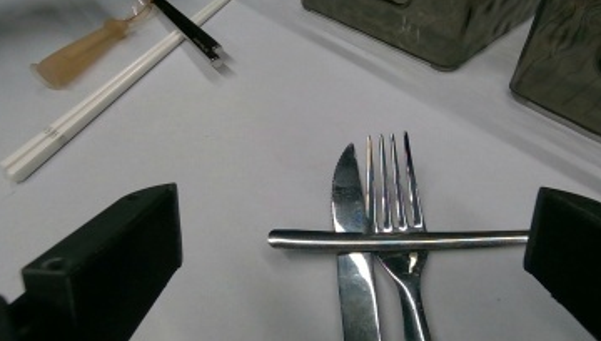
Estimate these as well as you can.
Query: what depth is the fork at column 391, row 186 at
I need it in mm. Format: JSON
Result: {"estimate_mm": 169}
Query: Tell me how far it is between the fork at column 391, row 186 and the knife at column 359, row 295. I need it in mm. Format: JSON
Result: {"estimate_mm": 56}
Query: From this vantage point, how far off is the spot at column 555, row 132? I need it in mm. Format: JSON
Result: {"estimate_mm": 178}
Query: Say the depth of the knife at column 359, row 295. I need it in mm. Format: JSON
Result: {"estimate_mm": 135}
